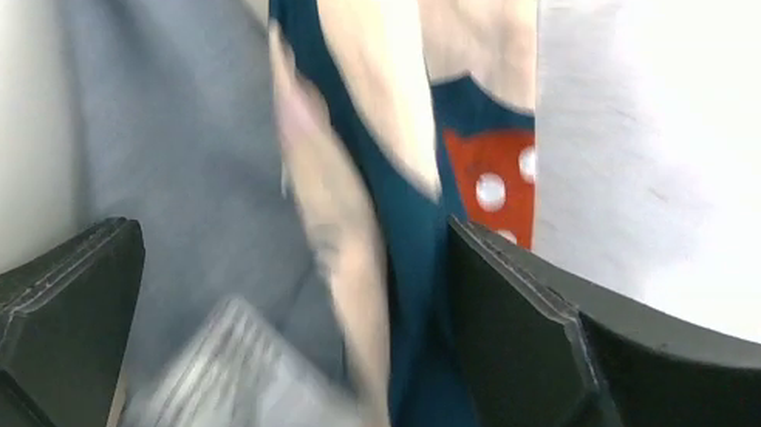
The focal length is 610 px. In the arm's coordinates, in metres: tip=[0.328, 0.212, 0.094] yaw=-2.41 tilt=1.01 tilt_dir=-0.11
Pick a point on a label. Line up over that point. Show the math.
Label: pixel (254, 421)
Going straight down, the gripper lands at: (278, 224)
Error right in the image ≈ 0.016 m (as if seen from straight overhead; perspective puts the point's pixel left of the landing spot)
Error up in the image ≈ -0.036 m
Image right, in the arm's axes = (cos(yaw), sin(yaw)) = (cos(-2.41), sin(-2.41)) = (-0.744, -0.668)
Image up, in the arm's axes = (-sin(yaw), cos(yaw)) = (0.668, -0.744)
Move = error right × image right + error up × image up = 0.016 × (-0.744, -0.668) + (-0.036) × (0.668, -0.744) = (-0.036, 0.016) m
New position = tip + move = (0.328, 0.212) + (-0.036, 0.016) = (0.292, 0.228) m
Length of the move = √((-0.036)² + 0.016²) = 0.039 m
Lined up to begin with (within 0.02 m)? 0.039 ≥ 0.02, so no
